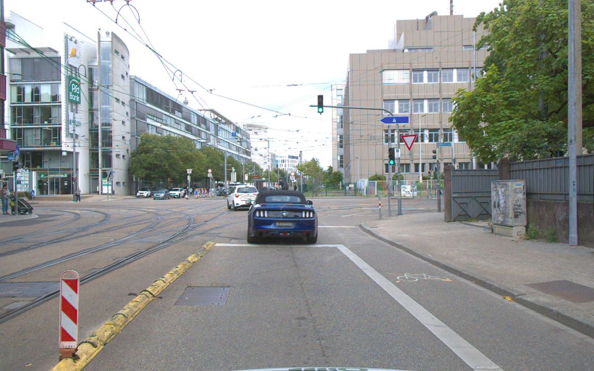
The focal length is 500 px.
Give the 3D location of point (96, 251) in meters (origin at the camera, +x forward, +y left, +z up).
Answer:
(12.03, 4.95, -1.58)

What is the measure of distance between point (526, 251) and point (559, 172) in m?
2.32

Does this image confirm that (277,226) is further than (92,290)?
Yes

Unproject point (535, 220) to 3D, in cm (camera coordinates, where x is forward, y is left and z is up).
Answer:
(1223, -573, -88)

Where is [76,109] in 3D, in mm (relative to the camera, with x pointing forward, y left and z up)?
(77858, 35181, 10795)

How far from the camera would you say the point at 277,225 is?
12506 millimetres

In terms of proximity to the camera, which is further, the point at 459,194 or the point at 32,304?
the point at 459,194

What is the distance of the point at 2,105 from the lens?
26.7 metres

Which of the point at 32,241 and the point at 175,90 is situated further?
the point at 175,90

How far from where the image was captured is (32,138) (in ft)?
250

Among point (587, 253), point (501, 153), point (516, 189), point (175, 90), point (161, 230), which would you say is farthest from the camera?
point (175, 90)

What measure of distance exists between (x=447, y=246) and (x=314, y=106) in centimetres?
1349

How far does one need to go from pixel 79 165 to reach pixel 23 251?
72.3 meters

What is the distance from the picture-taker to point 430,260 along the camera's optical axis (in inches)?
419

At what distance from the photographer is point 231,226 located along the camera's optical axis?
18.6 meters

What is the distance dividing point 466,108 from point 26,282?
17.7 meters

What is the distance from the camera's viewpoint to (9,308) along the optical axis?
646 centimetres

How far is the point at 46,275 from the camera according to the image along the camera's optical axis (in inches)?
348

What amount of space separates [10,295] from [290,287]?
402 centimetres

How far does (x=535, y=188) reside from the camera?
1237 cm

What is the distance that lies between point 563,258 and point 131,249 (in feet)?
30.8

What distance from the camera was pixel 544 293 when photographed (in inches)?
268

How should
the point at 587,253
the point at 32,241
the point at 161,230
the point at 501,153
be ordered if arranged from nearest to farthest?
the point at 587,253 < the point at 501,153 < the point at 32,241 < the point at 161,230
